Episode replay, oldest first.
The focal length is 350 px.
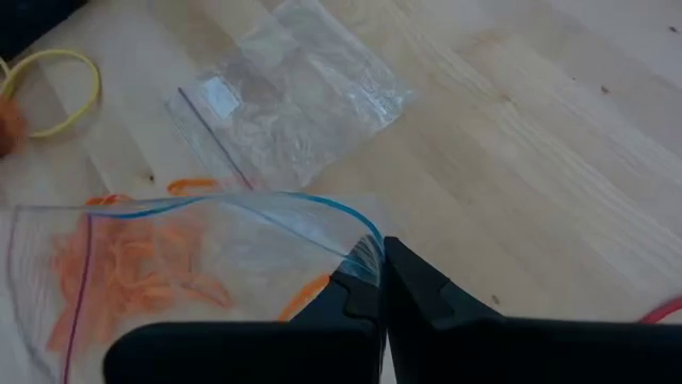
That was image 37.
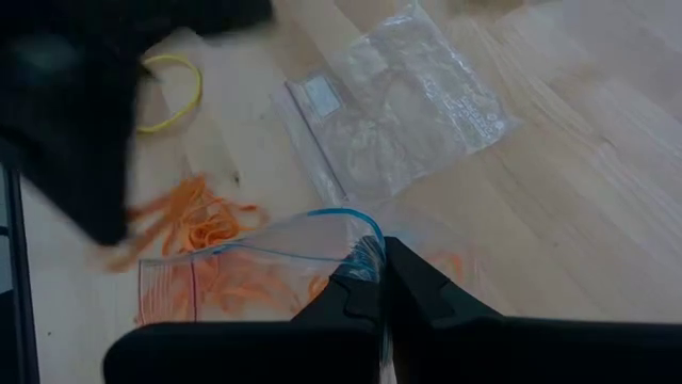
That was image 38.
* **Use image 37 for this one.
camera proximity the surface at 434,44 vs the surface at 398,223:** surface at 398,223
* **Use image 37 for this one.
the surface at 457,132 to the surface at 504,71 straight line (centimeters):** 6.4
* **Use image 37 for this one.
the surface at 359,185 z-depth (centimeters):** 26.6
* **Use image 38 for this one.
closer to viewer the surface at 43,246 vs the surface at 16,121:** surface at 16,121
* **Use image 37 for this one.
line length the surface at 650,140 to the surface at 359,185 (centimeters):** 20.7
